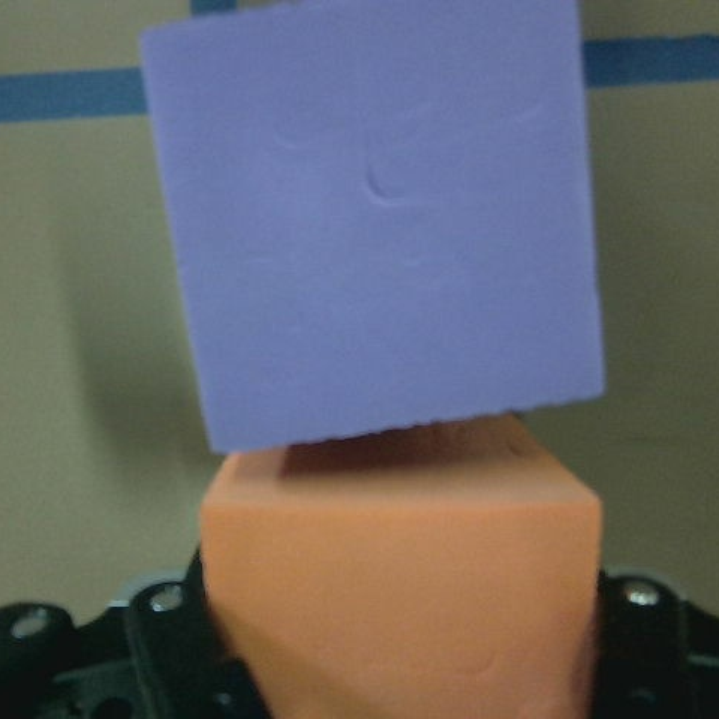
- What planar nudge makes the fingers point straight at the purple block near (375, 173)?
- Left by 0.5 cm, up by 7.5 cm.
